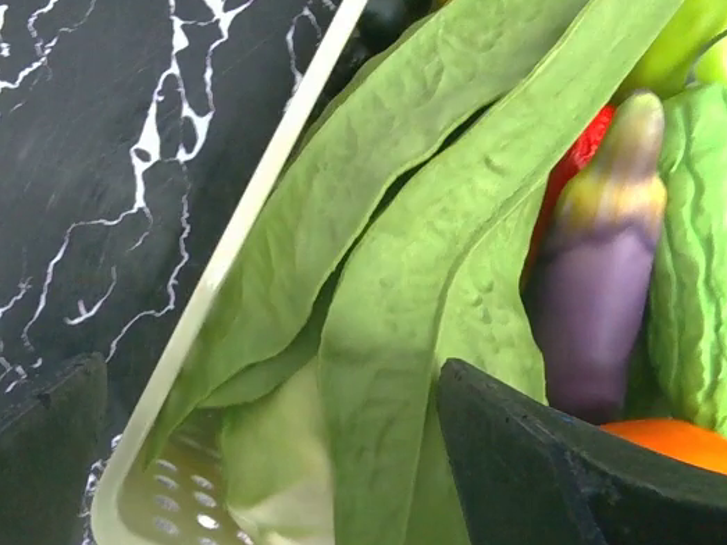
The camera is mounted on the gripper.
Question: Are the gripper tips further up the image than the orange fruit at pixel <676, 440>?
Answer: Yes.

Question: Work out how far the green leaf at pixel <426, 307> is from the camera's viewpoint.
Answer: Close to 0.147 metres.

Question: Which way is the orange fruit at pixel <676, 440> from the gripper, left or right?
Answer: Pretty sure it's right.

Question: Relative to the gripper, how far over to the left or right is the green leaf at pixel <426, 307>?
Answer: That's 0.038 metres right.

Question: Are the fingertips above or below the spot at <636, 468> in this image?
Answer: In the image, the fingertips are above the spot at <636, 468>.

